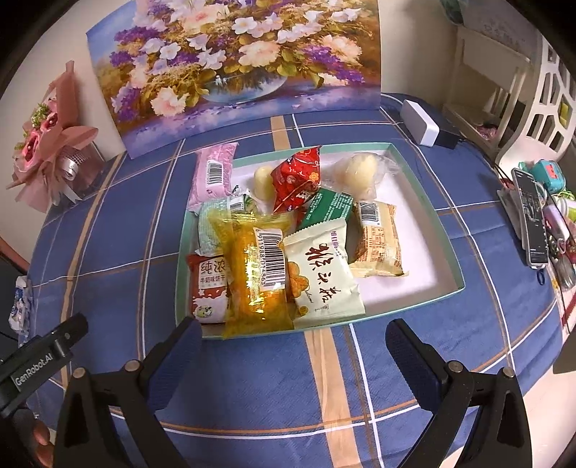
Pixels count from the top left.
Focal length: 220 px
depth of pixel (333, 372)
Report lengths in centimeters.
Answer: 17.4 centimeters
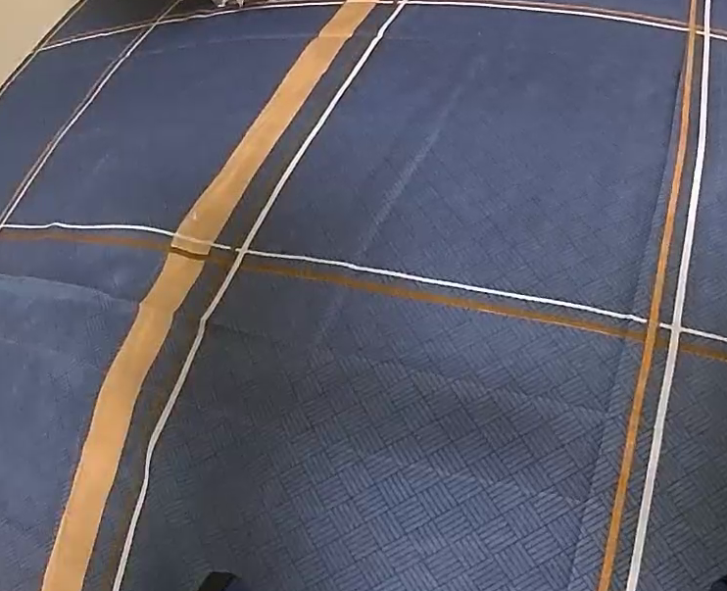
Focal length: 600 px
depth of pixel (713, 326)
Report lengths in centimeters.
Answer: 20.3 centimeters
